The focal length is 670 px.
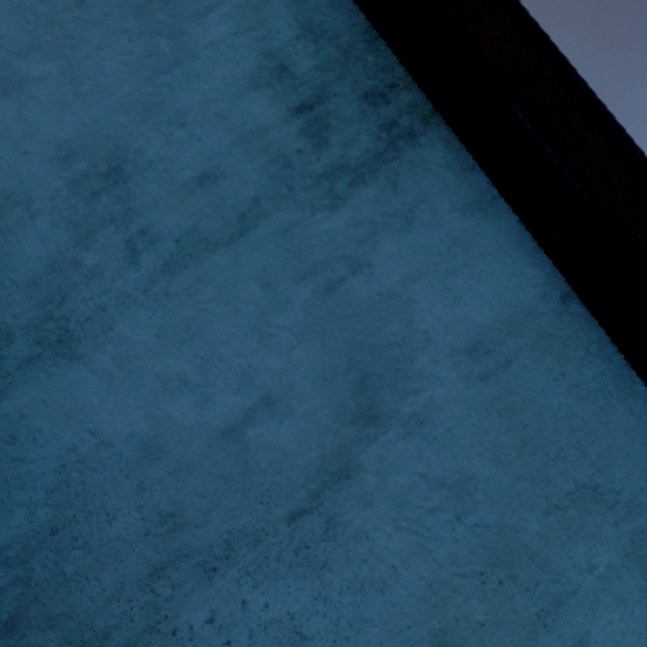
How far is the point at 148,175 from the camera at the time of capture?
4.16 feet

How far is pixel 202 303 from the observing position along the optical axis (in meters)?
1.27

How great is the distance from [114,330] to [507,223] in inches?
32.2

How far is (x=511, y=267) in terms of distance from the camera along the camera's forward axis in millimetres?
1419

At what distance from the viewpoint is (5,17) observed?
1.23 meters

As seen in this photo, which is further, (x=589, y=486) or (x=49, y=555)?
(x=589, y=486)

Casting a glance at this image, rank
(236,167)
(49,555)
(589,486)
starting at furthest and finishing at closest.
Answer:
(589,486) > (236,167) > (49,555)

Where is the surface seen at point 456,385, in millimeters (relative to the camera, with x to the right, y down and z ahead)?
(244, 103, 1365)

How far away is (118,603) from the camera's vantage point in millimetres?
1184

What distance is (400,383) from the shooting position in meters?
1.34

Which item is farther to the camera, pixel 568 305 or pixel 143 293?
pixel 568 305

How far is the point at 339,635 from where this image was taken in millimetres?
1265

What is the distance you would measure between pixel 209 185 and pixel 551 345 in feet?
2.43

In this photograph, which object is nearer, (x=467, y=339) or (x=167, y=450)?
(x=167, y=450)

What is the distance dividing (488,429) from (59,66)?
1100mm

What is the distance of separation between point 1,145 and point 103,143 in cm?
20

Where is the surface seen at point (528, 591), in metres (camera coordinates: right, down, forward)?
(0.35, 0.45, 1.35)

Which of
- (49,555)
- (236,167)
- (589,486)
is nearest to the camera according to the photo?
(49,555)

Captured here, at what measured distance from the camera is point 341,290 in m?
1.33

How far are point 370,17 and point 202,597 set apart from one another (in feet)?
3.86

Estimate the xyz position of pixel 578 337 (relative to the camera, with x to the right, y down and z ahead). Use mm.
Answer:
(493, 10, 1433)

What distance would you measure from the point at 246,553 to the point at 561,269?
815 mm

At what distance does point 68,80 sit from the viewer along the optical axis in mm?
1248
